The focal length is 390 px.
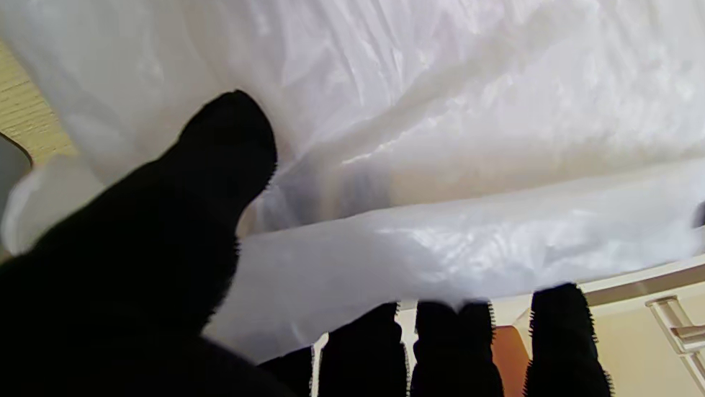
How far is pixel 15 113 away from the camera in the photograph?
8.90 inches

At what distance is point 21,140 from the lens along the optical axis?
9.59 inches

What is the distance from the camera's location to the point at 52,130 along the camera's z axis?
0.239 meters

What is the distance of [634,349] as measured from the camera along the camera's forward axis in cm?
39.3

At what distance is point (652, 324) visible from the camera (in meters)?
0.397

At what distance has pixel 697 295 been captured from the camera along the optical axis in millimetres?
393

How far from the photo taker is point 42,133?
9.49 inches

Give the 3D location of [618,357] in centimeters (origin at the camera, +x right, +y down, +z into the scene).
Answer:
(25.2, 15.0, 39.5)

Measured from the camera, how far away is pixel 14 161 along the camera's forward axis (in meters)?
0.247

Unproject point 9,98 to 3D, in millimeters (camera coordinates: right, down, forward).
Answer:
(-204, -59, 216)

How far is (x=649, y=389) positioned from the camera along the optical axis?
1.230 ft
